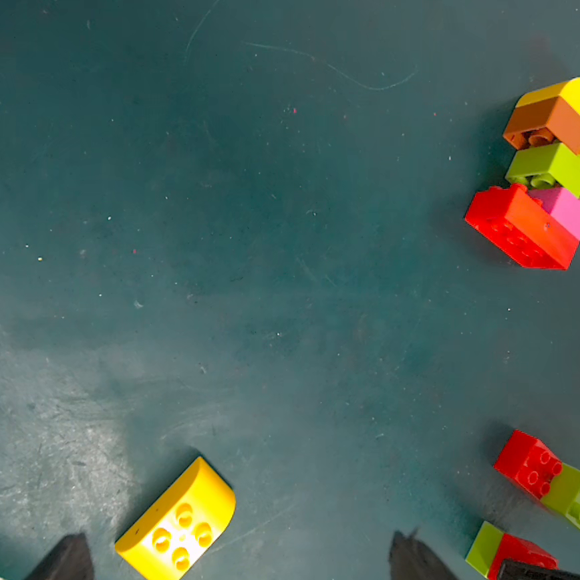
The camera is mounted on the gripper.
A vertical line starts at the photo's centre and slides sideways. To reach a side edge without ever crossing the yellow round-topped brick seen at 186,520, which way should it slide, left or right?
right
If the image's left-right axis were reversed, which side of the lime green brick seen at 578,498 would the yellow round-topped brick seen at 186,520 be on: left or right?
right
Which thirds line could the lime green brick seen at 578,498 reach without crossing the centre of the frame: right or left?
right
